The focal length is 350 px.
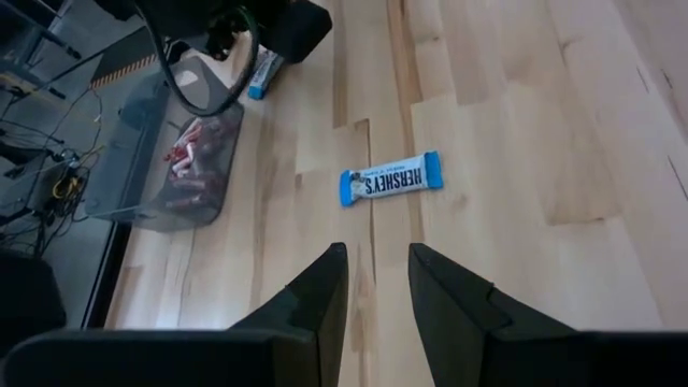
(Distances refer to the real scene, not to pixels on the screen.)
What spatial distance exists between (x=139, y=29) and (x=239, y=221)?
12.419 feet

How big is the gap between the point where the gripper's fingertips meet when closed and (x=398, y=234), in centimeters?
18.7

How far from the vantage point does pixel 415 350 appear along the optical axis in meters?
0.25

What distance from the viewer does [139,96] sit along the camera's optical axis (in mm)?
475

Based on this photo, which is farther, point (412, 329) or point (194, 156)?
point (194, 156)

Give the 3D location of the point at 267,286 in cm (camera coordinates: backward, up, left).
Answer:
(-33.5, -8.6, 7.7)

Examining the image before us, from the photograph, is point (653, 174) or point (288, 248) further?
point (288, 248)

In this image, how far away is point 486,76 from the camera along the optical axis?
0.31 meters

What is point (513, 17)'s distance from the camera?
1.065 feet

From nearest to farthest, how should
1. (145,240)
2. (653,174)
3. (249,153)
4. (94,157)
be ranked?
1. (653,174)
2. (249,153)
3. (145,240)
4. (94,157)

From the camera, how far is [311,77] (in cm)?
42.7

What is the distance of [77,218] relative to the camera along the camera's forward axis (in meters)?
2.40

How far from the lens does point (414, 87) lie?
1.138 feet

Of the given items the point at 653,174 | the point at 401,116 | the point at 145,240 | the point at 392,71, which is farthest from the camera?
the point at 145,240

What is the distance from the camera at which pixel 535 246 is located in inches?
9.49

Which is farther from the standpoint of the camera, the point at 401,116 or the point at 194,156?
the point at 194,156

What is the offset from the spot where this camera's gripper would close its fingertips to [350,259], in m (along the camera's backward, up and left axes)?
(-0.194, -0.036, 0.007)

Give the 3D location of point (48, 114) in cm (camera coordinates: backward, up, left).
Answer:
(-344.9, 82.4, 298.6)

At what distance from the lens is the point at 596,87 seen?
0.26m

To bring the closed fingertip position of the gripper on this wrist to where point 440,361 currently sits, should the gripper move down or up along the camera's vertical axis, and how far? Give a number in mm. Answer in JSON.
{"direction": "down", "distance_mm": 19}

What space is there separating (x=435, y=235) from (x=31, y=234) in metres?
3.34

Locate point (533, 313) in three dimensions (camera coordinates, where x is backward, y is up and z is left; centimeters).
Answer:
(-6.4, -2.2, -3.4)

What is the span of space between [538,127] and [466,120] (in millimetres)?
57

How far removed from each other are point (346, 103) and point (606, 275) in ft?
0.91

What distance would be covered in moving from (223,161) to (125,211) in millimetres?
115

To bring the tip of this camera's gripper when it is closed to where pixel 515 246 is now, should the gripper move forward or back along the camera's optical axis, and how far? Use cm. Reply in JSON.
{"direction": "forward", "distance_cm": 13.7}

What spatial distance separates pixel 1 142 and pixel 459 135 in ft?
13.33
